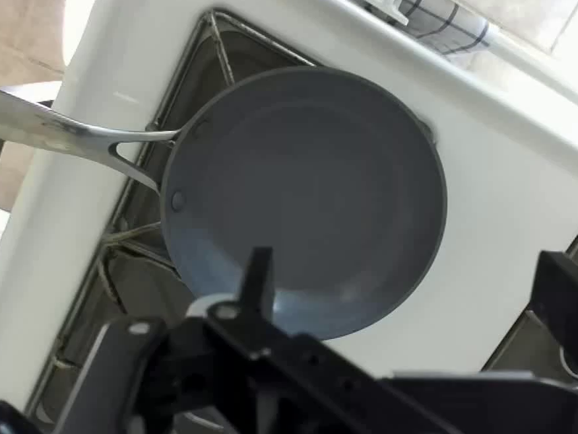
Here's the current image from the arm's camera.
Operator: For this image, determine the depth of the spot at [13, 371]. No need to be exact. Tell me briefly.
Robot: The camera is 443 millimetres from the spot at [13, 371].
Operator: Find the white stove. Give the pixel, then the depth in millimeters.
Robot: [480, 193], 376 millimetres
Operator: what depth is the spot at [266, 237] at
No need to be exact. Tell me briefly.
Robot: 323 millimetres, roughly.
